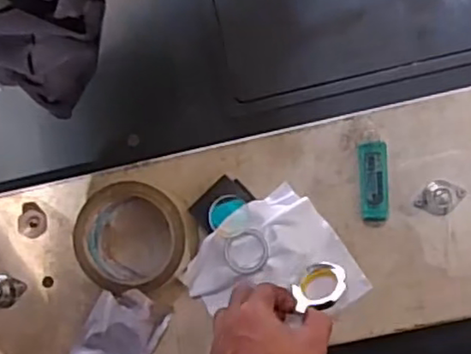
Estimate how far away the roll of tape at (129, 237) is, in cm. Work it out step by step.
Edge pixels: (71, 237), (187, 237)
Actual size: about 10.6 cm
Size in pixels = 187 - 71 = 116 px
Focal length: about 640 px
Distance = focal length * actual size / size in pixels = 640 * 10.6 / 116 = 58.5 cm
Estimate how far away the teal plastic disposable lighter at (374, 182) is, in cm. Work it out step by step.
Edge pixels: (371, 140), (376, 225)
Actual size: about 7.8 cm
Size in pixels = sqrt((376 - 371)^2 + (225 - 140)^2) = 85 px
Distance = focal length * actual size / size in pixels = 640 * 7.8 / 85 = 58.7 cm
